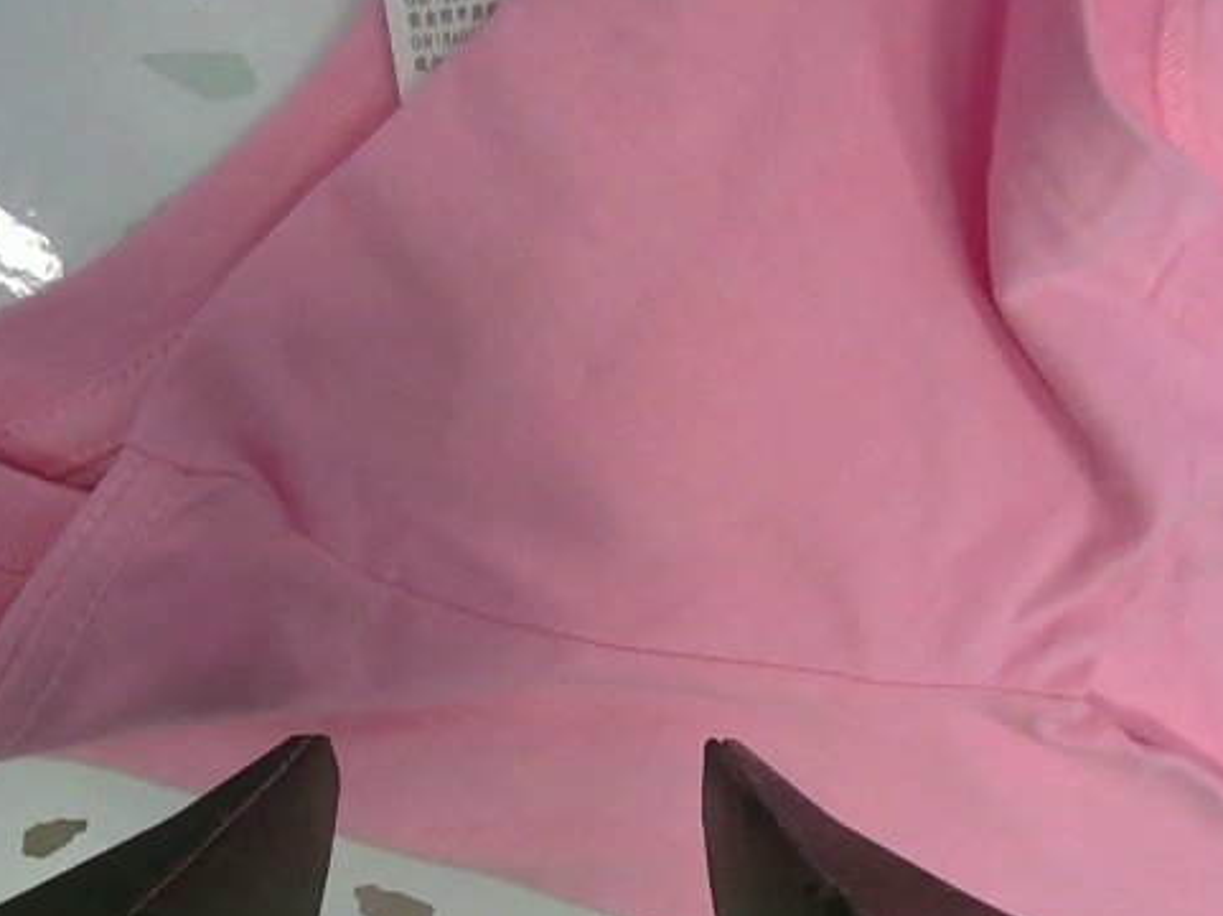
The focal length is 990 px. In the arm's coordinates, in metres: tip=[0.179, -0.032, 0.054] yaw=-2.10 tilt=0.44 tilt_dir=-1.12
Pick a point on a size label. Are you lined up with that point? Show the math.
Size label: at (420, 21)
Where the gripper would land: (464, 614)
Error right in the image ≈ -0.002 m
Error up in the image ≈ 0.097 m
Image right, in the arm's axes = (cos(yaw), sin(yaw)) = (cos(-2.10), sin(-2.10)) = (-0.505, -0.863)
Image up, in the arm's axes = (-sin(yaw), cos(yaw)) = (0.863, -0.505)
Move = error right × image right + error up × image up = -0.002 × (-0.505, -0.863) + 0.097 × (0.863, -0.505) = (0.085, -0.047) m
Goal = tip + move = (0.179, -0.032) + (0.085, -0.047) = (0.264, -0.079) m
Length of the move = √(0.085² + (-0.047)²) = 0.097 m
Lined up (within 0.02 m)? 0.097 ≥ 0.02, so no
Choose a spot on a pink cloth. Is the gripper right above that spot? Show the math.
Pink cloth: at (840, 372)
Where the gripper would land: (464, 614)
Error right in the image ≈ 0.075 m
Error up in the image ≈ 0.040 m
Image right, in the arm's axes = (cos(yaw), sin(yaw)) = (cos(-2.10), sin(-2.10)) = (-0.505, -0.863)
Image up, in the arm's axes = (-sin(yaw), cos(yaw)) = (0.863, -0.505)
Move = error right × image right + error up × image up = 0.075 × (-0.505, -0.863) + 0.040 × (0.863, -0.505) = (-0.003, -0.085) m
Goal = tip + move = (0.179, -0.032) + (-0.003, -0.085) = (0.176, -0.117) m
Length of the move = √((-0.003)² + (-0.085)²) = 0.085 m
Lined up (within 0.02 m)? 0.085 ≥ 0.02, so no
